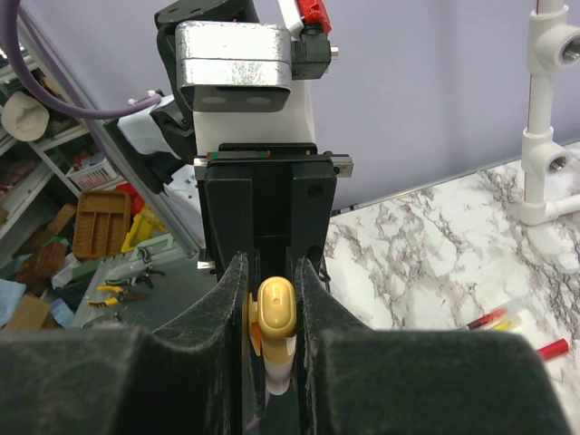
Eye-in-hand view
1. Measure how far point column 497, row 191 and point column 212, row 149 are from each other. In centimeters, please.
63.0
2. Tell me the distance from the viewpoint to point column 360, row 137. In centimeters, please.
69.8
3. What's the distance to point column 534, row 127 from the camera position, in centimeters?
45.6
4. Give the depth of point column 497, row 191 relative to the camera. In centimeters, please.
64.8
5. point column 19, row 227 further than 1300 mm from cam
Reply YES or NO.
YES
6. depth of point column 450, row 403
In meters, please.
0.030
